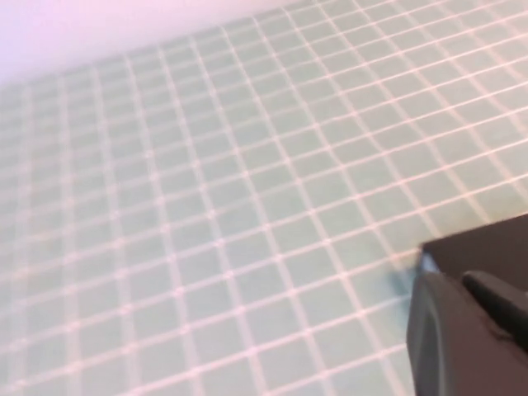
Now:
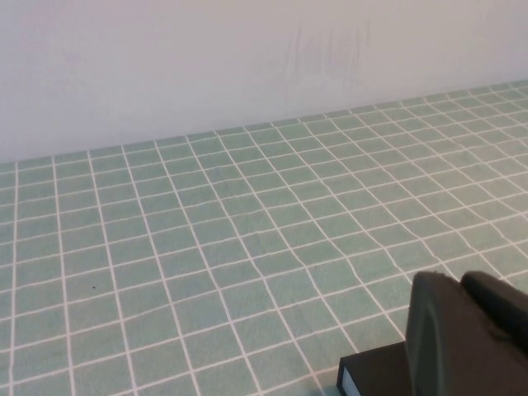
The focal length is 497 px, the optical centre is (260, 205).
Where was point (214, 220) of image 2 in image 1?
[288, 109]
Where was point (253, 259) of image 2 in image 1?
[331, 148]
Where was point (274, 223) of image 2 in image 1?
[351, 107]
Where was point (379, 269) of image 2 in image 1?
[463, 149]
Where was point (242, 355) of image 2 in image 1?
[323, 241]
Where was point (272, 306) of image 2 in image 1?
[351, 194]
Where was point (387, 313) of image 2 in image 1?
[470, 195]
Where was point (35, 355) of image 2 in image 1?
[138, 246]
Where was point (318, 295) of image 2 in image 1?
[398, 181]
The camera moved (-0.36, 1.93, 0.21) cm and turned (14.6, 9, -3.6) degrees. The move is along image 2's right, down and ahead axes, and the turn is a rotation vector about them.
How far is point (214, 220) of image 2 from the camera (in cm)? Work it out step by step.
In image 1: (288, 109)
Lens distortion: small
With the camera's turn undone = (288, 109) rotated by (-14.6, -9, 3.6) degrees = (211, 236)
Disparity in y = 236 - 220 = 16 px
Pixels from centre = 236 - 205 = 31 px
Depth = (focal length * move down - pixels from centre * move ahead) / disparity = (497 * 1.93 - 31 * 0.21) / 16 = (959.21 - 6.51) / 16 = 952.7 / 16 = 59.5 cm
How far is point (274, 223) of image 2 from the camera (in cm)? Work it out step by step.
In image 1: (351, 107)
Lens distortion: small
With the camera's turn undone = (351, 107) rotated by (-14.6, -9, 3.6) degrees = (273, 239)
Disparity in y = 239 - 223 = 16 px
Pixels from centre = 239 - 205 = 34 px
Depth = (focal length * move down - pixels from centre * move ahead) / disparity = (497 * 1.93 - 34 * 0.21) / 16 = (959.21 - 7.14) / 16 = 952.07 / 16 = 59.5 cm
